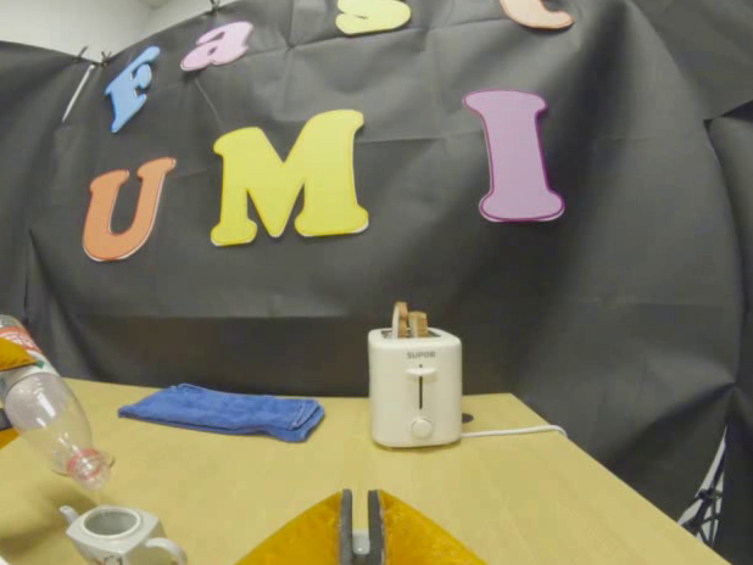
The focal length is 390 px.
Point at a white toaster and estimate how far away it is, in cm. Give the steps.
Pixel: (414, 364)
Endpoints: (369, 387), (461, 387)
Apparent span = 461 − 369 = 92 px
True span ≈ 12.0 cm
Depth = focal length × true span / apparent span = 390 × 12.0 / 92 = 50.9 cm
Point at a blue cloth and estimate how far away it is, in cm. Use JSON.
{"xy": [193, 407], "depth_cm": 62.5}
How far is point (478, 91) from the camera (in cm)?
61.6
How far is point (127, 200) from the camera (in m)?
0.849
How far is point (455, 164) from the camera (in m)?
0.646
